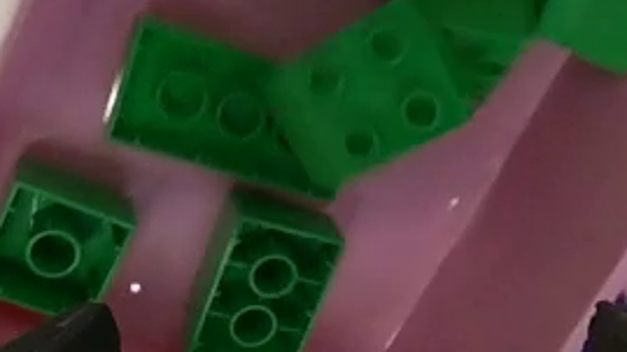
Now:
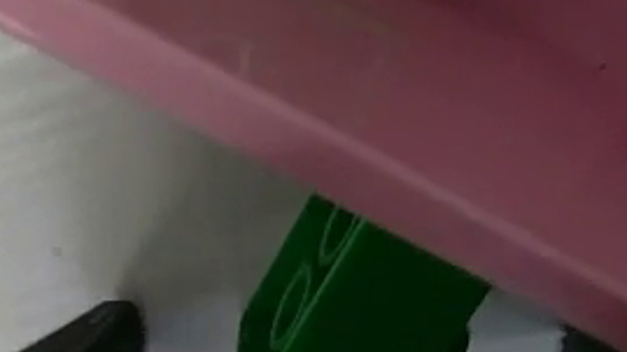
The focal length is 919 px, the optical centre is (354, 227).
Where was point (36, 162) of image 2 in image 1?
out of view
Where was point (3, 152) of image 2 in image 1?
out of view
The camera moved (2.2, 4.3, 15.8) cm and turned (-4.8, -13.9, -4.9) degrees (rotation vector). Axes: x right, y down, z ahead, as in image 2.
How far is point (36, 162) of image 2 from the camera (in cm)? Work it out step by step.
Match in image 1: out of view, so can't triangulate
Estimated depth ≈ 13.7 cm
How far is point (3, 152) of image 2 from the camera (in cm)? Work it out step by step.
Match in image 1: out of view, so can't triangulate
Estimated depth ≈ 13.6 cm
